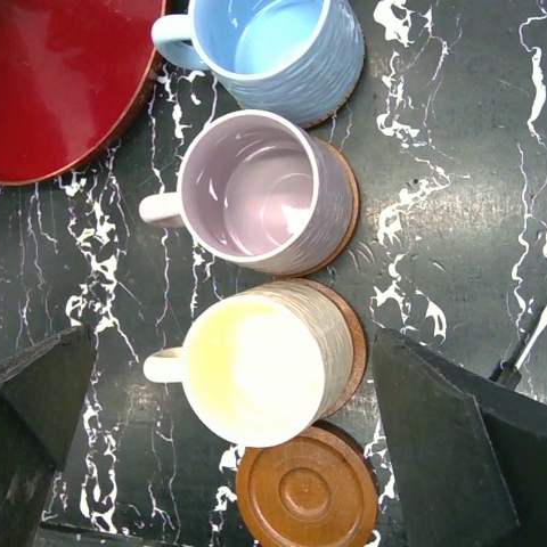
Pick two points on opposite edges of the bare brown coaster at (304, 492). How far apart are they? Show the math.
Actual size ≈ 10.6 cm
Opposite edges: (237, 485), (374, 485)
Apparent size = 374 − 237 = 137 px
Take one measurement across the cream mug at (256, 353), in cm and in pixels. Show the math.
Actual size ≈ 8.9 cm
Opposite edges: (215, 304), (314, 420)
Apparent size = √((314 − 215)² + (420 − 304)²) = 153 px
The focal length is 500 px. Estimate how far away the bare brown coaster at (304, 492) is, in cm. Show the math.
Depth = focal length × actual size / apparent size = 500 × 10.6 / 137 = 38.7 cm
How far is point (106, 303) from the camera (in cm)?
44.3
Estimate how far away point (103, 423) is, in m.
0.446
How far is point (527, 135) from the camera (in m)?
0.325
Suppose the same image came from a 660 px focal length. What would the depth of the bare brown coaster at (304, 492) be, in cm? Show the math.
Depth = focal length × actual size / apparent size = 660 × 10.6 / 137 = 51.1 cm
